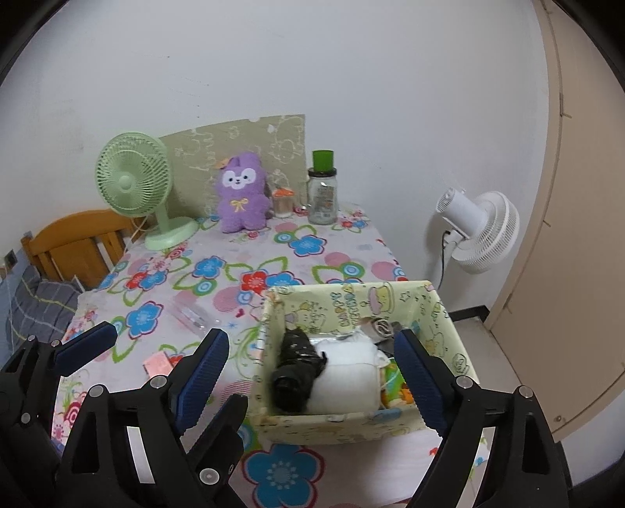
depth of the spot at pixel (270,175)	66.0 centimeters.
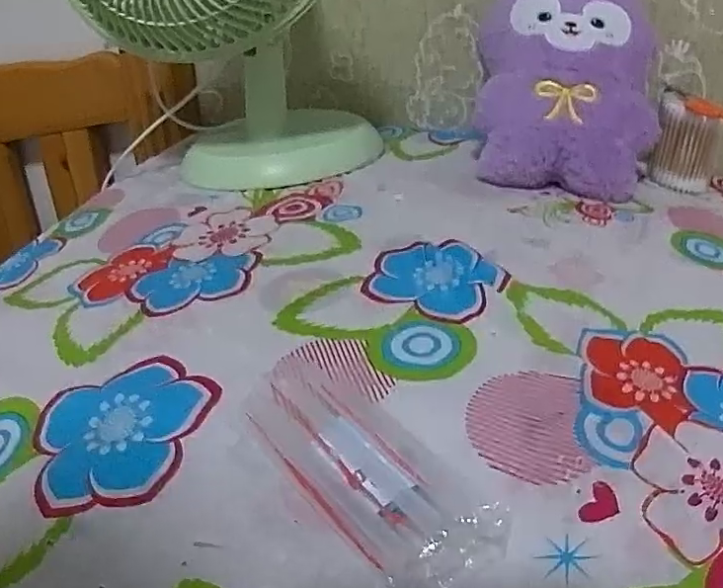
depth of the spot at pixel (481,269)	33.1 centimeters.
